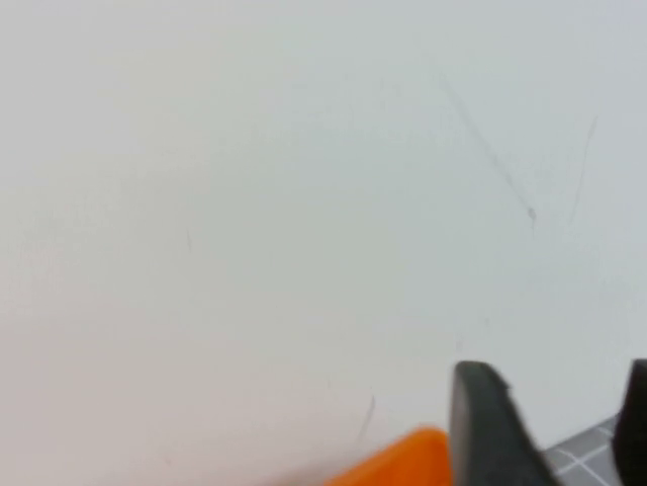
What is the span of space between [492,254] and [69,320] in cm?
25.2

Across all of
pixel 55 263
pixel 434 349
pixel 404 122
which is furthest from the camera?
pixel 434 349

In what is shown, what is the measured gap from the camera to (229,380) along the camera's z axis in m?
0.328

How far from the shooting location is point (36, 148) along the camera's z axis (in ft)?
0.797

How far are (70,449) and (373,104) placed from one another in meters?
0.223

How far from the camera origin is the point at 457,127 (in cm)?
33.6

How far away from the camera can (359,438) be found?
38.3 centimetres

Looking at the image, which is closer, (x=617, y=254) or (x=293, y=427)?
(x=293, y=427)

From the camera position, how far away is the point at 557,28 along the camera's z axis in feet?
1.131

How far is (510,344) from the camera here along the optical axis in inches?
16.57

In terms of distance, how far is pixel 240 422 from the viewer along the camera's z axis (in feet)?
1.117

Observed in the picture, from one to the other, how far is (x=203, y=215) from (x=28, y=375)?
104mm

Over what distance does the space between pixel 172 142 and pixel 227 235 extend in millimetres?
53

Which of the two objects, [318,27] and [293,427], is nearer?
[318,27]

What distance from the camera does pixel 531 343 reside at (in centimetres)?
42.8

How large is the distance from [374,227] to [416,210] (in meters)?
0.026

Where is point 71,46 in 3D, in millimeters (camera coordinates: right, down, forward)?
(-96, -79, 237)

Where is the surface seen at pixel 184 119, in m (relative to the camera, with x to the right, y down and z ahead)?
(-0.059, -0.057, 0.267)

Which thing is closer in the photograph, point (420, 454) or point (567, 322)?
point (420, 454)

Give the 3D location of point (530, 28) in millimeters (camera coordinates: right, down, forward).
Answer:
(114, -121, 336)

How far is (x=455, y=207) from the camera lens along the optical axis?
35.5 cm

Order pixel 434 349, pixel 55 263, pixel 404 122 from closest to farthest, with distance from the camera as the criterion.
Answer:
pixel 55 263
pixel 404 122
pixel 434 349

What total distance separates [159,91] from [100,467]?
0.186m
